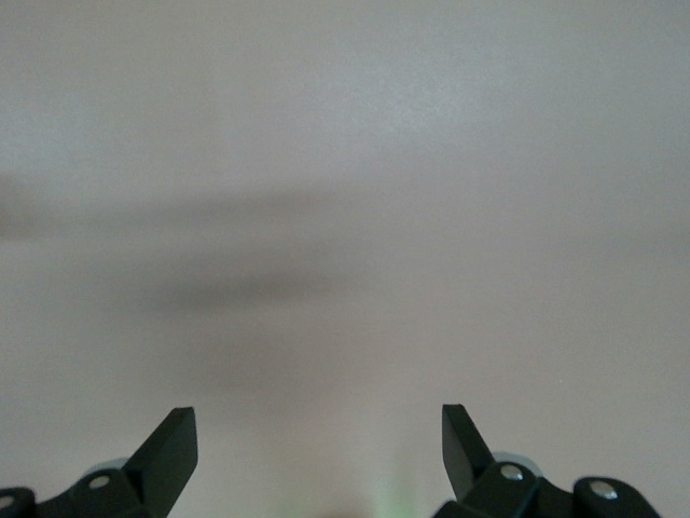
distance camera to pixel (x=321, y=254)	52.6 cm
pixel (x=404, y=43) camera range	46.1 cm
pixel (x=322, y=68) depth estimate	46.6 cm
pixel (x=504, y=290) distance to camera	54.6 cm
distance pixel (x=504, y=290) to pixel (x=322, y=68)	35.4 cm
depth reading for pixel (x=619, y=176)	50.8 cm
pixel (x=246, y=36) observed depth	45.5 cm
